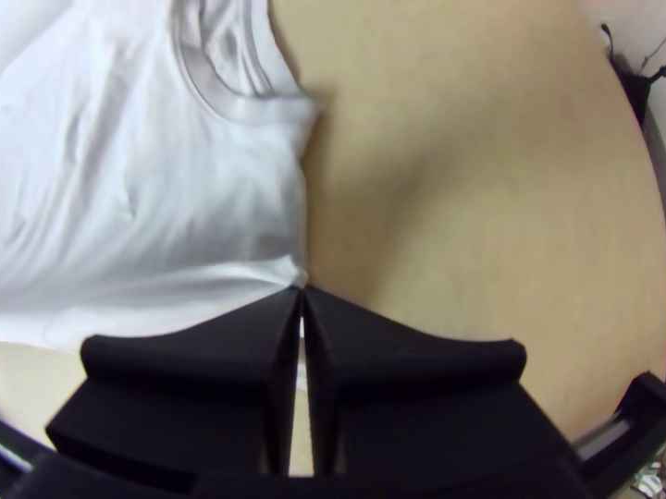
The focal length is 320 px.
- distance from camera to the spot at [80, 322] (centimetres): 21
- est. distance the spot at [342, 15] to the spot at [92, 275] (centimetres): 30
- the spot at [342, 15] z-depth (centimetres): 20
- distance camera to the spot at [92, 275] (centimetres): 21
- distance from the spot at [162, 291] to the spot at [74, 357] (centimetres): 15
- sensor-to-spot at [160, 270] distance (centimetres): 20
